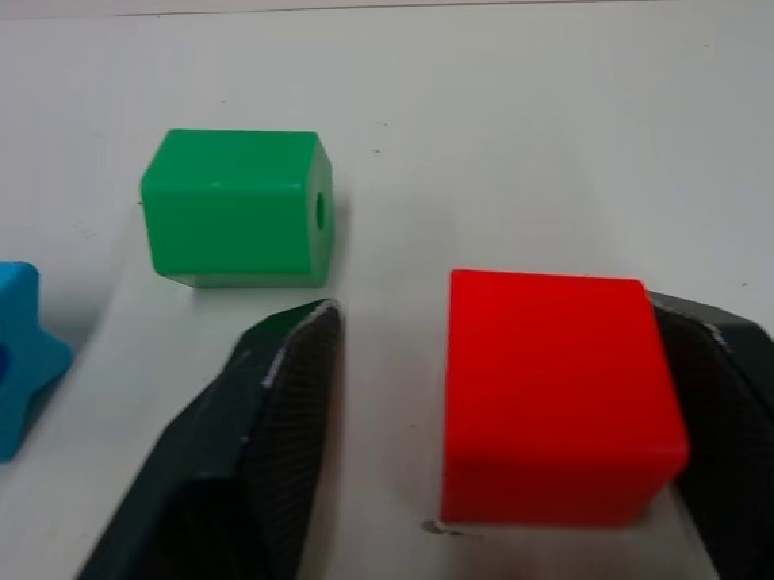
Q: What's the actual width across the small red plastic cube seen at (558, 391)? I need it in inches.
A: 1.2 inches.
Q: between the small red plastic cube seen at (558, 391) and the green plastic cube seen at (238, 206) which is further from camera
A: The green plastic cube.
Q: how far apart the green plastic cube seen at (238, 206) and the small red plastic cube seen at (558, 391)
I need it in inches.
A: 2.5 inches.
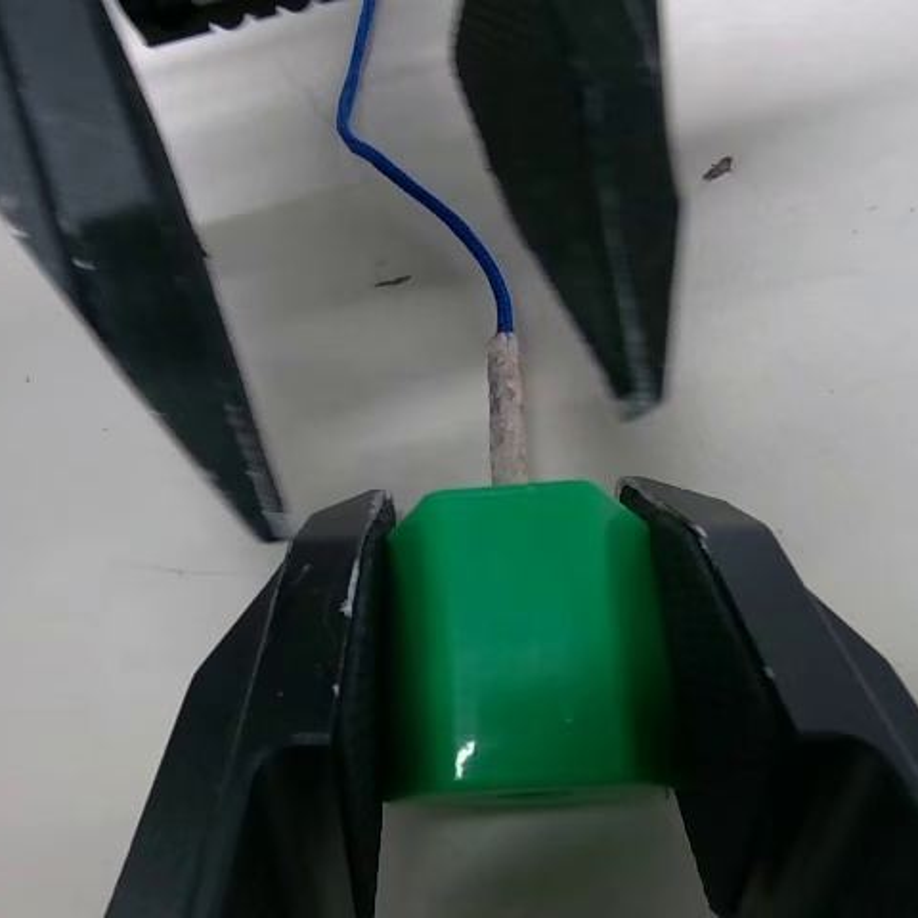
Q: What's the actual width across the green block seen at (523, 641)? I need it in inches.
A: 1.1 inches.
